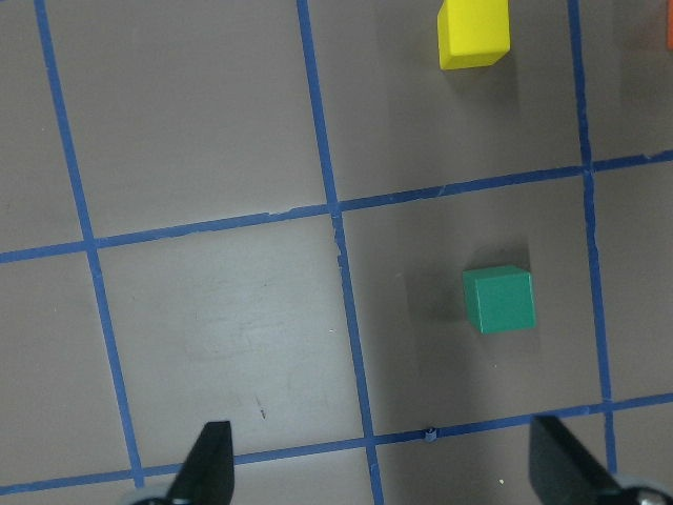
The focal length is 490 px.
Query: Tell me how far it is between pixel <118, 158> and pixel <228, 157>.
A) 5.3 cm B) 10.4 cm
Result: B)
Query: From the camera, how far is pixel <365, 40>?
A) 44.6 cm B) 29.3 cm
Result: A)
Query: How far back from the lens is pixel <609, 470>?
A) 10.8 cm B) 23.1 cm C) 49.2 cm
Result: C)
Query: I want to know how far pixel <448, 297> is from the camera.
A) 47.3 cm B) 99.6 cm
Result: A)
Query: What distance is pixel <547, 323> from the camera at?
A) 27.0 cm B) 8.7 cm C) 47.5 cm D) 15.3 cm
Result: C)
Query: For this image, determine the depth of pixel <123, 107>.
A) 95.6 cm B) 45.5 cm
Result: B)
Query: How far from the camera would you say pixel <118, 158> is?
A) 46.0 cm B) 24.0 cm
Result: A)
